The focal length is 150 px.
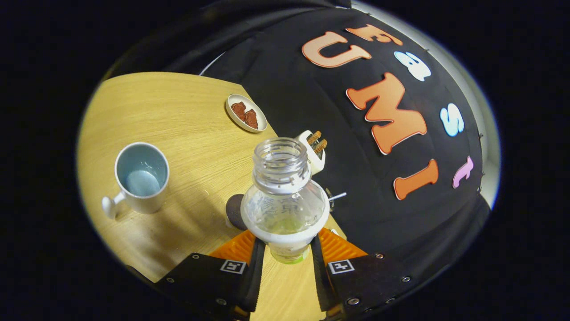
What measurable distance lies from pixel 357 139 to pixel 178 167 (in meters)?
0.656

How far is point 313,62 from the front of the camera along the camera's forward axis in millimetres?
534

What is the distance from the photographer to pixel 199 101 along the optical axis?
1.329ft

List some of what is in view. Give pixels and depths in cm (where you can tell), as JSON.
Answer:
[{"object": "small dish", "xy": [246, 113], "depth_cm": 57.0}, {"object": "cup", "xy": [141, 177]}, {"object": "bottle", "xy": [285, 200], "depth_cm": 8.5}, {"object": "dark coaster", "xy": [233, 210], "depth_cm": 30.0}, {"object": "wooden worktop", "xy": [178, 116], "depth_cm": 30.8}]

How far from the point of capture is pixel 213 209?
27.5 centimetres

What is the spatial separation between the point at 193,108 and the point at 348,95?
0.617 metres

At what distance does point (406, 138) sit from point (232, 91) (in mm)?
903

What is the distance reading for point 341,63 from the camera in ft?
1.615

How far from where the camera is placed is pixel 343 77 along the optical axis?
0.517 meters

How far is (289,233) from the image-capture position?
3.29 inches

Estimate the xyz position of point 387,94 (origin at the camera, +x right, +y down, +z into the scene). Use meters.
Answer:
(0.442, -0.370, 0.468)

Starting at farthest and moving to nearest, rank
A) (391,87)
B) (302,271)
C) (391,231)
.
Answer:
(391,231)
(391,87)
(302,271)

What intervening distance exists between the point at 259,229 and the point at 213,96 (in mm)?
628

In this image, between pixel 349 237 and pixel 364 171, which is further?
pixel 349 237

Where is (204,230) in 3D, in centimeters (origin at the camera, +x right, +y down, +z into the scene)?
(-16.8, 14.7, 22.9)

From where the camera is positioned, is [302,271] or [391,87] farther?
[391,87]

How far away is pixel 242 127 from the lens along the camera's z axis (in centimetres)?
50.7

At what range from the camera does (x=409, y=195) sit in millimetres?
566
